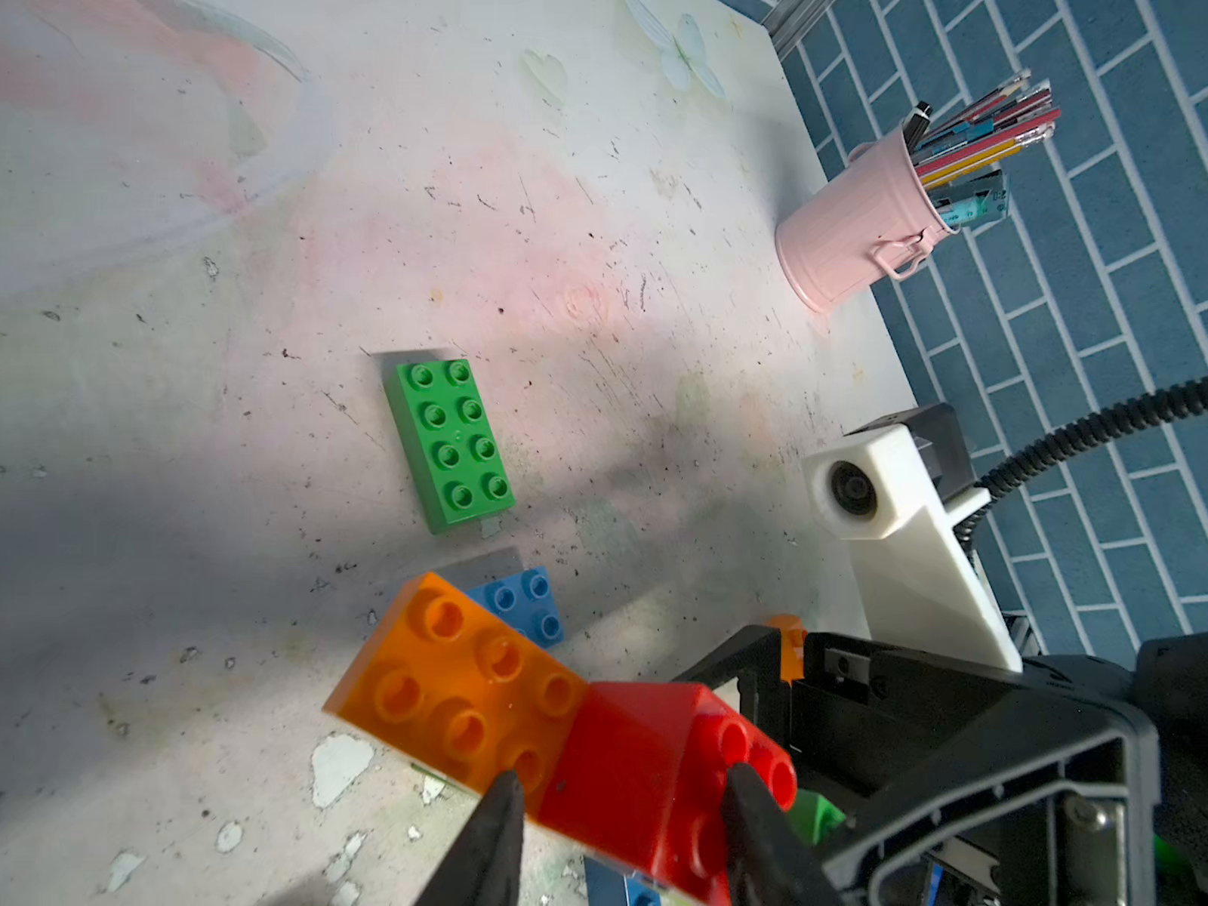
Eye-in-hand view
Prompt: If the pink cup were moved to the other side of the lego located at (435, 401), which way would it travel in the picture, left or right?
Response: left

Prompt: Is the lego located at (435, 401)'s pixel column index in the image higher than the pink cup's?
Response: no

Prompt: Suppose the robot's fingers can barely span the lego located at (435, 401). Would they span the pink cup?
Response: no

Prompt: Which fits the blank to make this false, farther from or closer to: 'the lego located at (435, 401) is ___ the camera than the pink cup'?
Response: farther from

